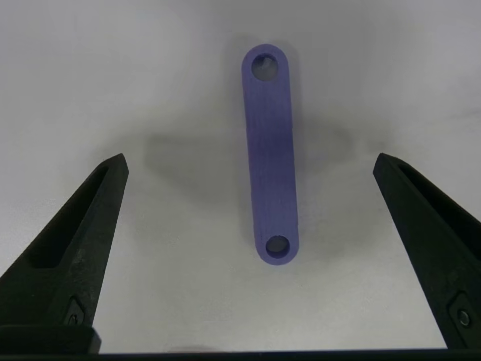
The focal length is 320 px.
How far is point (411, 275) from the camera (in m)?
0.14
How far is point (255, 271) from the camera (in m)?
0.14
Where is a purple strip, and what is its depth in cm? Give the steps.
Pixel: (270, 160)
Endpoints: (263, 44), (279, 265)
Apparent size = √((279 - 263)² + (265 - 44)²) = 222 px
Physical size ≈ 8.8 cm
Depth = focal length · physical size / apparent size = 320 · 8.8 / 222 = 12.7 cm
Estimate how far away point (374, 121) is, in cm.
13.2
